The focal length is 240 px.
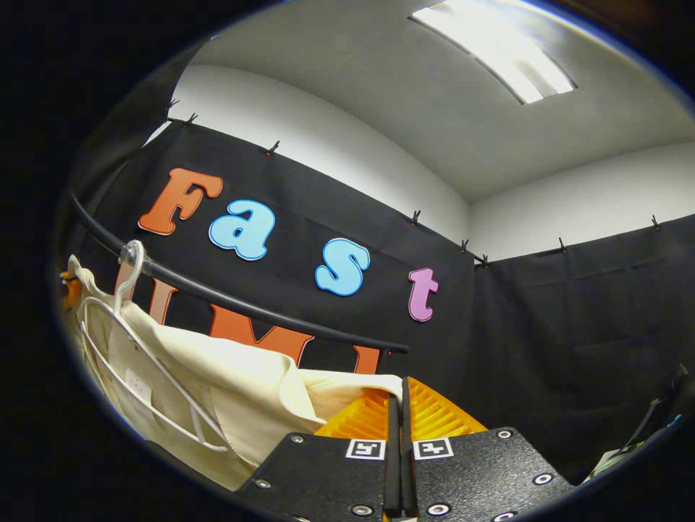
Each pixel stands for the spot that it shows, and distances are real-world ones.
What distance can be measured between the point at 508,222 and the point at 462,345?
154.6 centimetres

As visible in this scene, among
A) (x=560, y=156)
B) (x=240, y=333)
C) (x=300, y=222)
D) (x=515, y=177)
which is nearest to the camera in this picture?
(x=240, y=333)

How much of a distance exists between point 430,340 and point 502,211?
1.868 m

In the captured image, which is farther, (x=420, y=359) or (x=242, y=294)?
(x=420, y=359)

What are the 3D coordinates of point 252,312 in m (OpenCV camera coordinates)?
(-0.126, 0.072, 0.277)

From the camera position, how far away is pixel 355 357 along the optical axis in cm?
86.9

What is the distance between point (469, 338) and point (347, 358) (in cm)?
80.3

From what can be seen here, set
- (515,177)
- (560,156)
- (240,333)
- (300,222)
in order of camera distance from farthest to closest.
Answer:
(515,177) > (560,156) > (300,222) > (240,333)

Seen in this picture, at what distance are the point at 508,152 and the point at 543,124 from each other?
553mm

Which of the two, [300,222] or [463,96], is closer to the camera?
[300,222]

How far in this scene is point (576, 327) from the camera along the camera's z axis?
2.076ft

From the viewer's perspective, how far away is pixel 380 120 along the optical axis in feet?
6.423

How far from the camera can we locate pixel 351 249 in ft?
3.337

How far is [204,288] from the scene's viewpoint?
0.244 meters

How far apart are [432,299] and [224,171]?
124.7 centimetres

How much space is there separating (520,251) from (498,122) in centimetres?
138.6

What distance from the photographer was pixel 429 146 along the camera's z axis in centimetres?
204.0

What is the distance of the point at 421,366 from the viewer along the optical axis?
101.5cm

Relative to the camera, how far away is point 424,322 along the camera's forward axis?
1094 millimetres

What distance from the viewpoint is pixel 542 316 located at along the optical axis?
838mm

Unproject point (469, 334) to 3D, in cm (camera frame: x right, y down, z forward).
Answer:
(72.1, 51.3, 119.8)

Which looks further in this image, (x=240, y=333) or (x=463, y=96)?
(x=463, y=96)

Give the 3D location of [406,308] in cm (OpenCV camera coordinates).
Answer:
(27.8, 26.0, 106.6)
